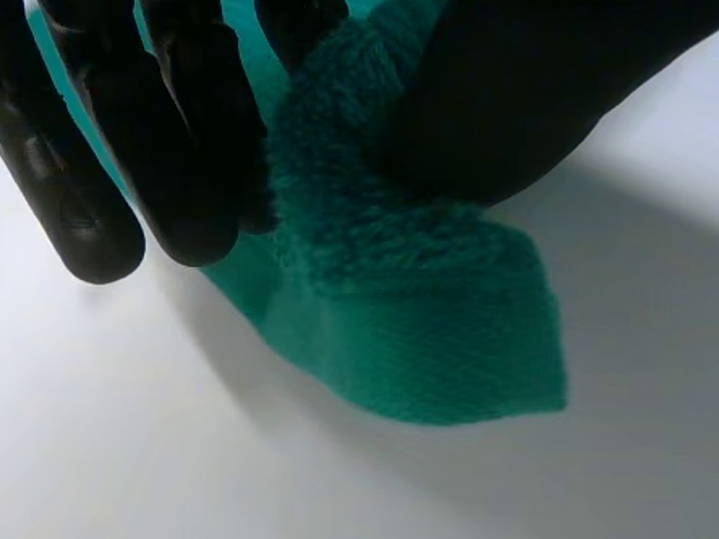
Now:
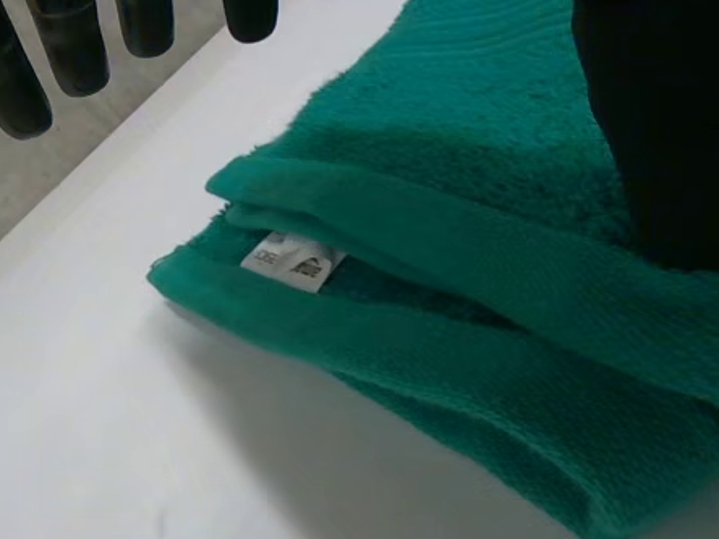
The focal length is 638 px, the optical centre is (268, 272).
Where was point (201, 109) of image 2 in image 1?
out of view
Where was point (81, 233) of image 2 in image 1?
out of view
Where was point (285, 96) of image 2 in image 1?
out of view
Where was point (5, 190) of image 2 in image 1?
out of view
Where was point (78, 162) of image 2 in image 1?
out of view
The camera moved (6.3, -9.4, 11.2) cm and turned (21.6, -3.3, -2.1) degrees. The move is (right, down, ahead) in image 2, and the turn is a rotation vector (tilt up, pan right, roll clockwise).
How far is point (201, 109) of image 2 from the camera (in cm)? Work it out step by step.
In image 1: out of view, so can't triangulate
Depth by eye ≈ 46.9 cm
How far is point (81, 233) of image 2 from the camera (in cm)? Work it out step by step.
In image 1: out of view, so can't triangulate
Depth by eye ≈ 43.7 cm
